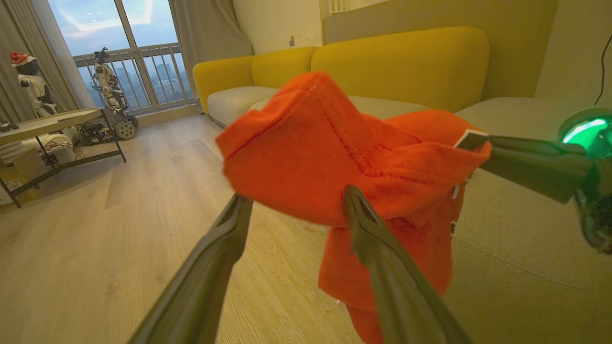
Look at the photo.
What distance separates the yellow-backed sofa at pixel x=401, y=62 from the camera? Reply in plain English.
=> Depth: 47.0 inches.
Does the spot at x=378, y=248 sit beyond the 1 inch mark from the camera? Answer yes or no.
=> yes
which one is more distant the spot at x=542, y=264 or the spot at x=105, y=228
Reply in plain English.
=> The farther one is the spot at x=105, y=228.
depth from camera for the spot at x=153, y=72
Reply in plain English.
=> Depth: 124.4 inches.
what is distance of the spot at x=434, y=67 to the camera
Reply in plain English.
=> Its depth is about 42.0 inches.
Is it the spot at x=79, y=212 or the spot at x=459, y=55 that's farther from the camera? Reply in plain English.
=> It would be the spot at x=79, y=212.
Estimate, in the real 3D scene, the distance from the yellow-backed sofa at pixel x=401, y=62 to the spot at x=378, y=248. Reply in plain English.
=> 52.6 inches
